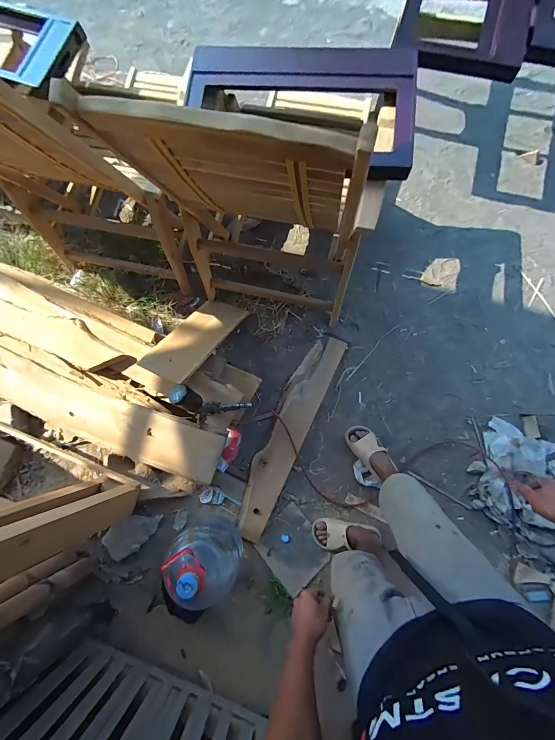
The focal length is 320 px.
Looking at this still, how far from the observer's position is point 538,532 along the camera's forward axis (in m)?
1.149

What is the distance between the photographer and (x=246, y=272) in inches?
57.87

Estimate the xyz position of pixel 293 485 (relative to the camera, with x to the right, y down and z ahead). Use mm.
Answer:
(66, 465, 1282)

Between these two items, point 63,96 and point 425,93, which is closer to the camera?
point 63,96

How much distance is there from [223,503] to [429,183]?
1.717 metres

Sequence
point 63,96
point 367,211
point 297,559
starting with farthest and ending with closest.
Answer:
point 297,559
point 367,211
point 63,96

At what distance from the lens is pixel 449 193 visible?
1.497m

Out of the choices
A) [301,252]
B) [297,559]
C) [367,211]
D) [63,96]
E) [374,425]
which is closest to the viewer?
[63,96]

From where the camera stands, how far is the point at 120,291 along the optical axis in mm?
1425

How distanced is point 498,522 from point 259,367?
109.5 cm

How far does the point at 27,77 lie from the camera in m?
1.076

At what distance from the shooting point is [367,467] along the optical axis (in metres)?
1.266

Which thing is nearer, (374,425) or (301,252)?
(374,425)

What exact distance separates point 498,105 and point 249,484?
6.942 ft

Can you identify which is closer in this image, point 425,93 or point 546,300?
point 546,300

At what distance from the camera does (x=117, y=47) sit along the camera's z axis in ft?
5.726

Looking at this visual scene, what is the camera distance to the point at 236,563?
3.303ft

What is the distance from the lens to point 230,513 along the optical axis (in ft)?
4.157

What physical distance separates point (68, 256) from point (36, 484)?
0.994 meters

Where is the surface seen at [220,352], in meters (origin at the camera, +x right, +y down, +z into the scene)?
(-0.256, -0.077, 1.432)

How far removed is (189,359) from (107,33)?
6.508 ft

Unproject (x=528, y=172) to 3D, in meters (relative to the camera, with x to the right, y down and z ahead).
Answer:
(1.173, -0.920, 1.486)

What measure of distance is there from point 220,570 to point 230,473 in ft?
1.276
